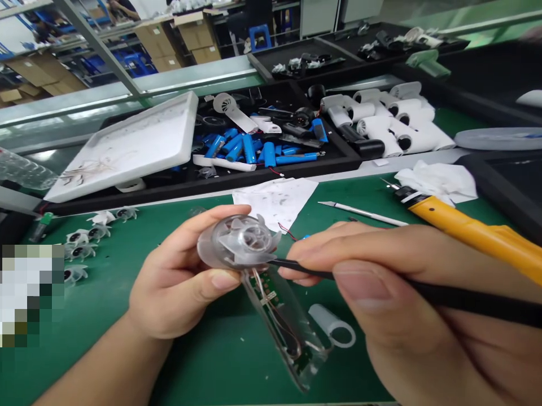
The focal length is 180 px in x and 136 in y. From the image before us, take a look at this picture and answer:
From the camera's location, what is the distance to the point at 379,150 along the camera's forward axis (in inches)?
11.53

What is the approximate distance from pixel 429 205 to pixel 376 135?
19.2cm

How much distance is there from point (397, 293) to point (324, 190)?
0.783 feet

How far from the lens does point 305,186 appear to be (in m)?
0.289

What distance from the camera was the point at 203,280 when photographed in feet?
0.350

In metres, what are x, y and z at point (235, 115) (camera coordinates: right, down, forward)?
(-0.068, -0.221, 0.334)

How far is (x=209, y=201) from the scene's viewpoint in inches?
11.53

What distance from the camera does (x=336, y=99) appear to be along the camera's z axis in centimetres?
39.8

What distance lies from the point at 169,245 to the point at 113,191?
28.2cm

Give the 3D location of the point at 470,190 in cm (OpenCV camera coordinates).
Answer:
(25.8, -2.2, 24.9)

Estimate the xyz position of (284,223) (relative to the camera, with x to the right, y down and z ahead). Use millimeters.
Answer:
(19, 38, 257)

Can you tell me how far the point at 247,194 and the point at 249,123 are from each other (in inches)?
7.17

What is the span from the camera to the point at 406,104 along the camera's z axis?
1.150 ft

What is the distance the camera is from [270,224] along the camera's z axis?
258mm

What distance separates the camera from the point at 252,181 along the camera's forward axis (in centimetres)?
27.7

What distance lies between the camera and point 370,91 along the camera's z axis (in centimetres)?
38.9

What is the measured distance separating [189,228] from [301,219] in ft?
0.569
